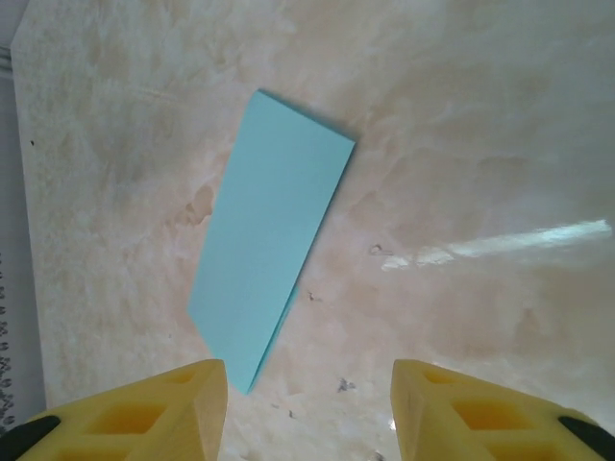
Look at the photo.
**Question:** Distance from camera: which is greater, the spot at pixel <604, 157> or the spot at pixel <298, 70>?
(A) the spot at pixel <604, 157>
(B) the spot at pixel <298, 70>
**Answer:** B

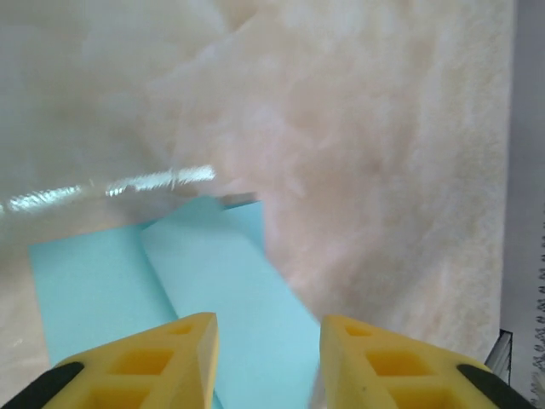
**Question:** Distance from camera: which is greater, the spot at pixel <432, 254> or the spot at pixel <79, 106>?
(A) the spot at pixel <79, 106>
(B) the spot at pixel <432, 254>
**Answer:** B

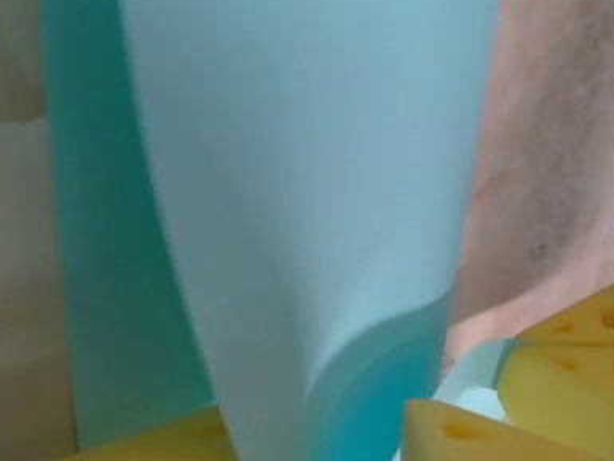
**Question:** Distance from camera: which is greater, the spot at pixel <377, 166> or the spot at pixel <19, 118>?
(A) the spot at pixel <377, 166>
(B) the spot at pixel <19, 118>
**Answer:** A

